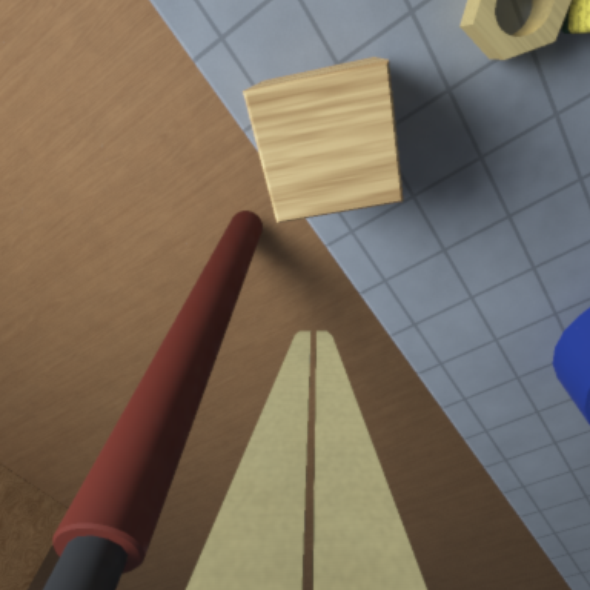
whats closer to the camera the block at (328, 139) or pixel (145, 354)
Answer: Closer: the block at (328, 139)
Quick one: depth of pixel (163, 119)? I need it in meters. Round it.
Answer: I'd estimate 0.96 m.
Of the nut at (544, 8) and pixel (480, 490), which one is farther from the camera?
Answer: Pixel (480, 490) lies farther out.
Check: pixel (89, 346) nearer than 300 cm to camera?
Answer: Yes
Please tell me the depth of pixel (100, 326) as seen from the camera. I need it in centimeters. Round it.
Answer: Maybe 134 cm.
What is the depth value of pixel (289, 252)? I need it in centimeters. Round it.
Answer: Around 114 cm.
